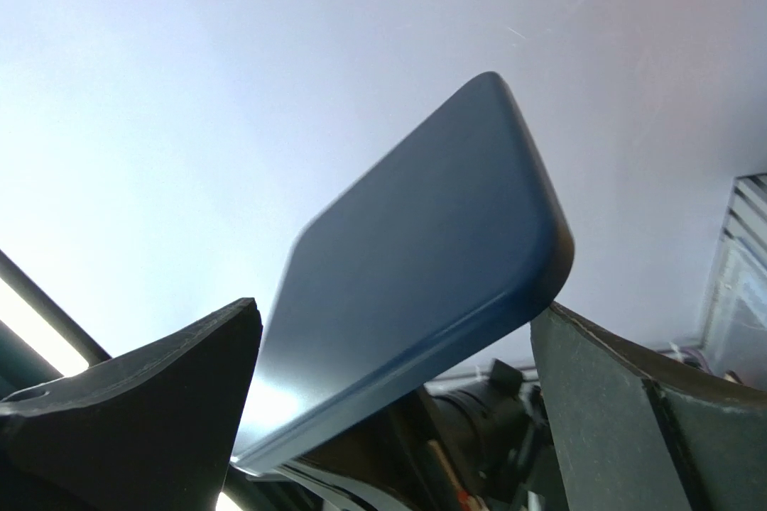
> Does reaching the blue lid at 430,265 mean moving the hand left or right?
Right.
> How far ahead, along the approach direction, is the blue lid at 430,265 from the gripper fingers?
1.1 centimeters.
